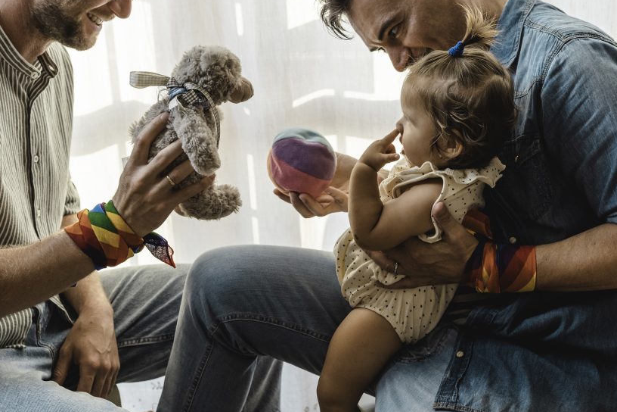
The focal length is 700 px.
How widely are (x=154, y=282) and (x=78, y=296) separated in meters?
0.18

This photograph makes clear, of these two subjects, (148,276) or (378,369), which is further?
(148,276)

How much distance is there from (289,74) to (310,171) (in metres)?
0.52

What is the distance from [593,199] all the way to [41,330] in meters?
1.05

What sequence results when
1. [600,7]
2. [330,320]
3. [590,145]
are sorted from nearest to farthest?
1. [590,145]
2. [330,320]
3. [600,7]

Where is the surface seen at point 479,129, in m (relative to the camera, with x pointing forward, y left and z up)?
(1.12, -0.27, 0.12)

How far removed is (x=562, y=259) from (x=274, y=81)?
3.03 feet

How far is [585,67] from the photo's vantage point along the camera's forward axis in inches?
41.5

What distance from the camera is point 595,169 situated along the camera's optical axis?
1057 millimetres

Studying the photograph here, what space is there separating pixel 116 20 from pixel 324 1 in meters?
0.69

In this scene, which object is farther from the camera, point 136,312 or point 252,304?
point 136,312

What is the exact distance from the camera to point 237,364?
4.42 ft

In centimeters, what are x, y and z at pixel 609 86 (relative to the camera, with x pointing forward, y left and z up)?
(103, -44, 18)

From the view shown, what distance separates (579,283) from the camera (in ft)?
3.58

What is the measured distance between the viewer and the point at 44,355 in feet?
4.49

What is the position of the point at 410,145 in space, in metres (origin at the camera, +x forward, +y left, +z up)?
(1.20, -0.17, 0.10)

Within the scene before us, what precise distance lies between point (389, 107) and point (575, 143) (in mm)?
709

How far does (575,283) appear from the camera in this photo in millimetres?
1094

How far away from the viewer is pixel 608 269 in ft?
3.50

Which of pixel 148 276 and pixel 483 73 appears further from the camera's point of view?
pixel 148 276

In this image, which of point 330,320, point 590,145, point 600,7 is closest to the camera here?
point 590,145

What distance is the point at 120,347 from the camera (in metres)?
1.51

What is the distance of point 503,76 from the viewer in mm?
1125
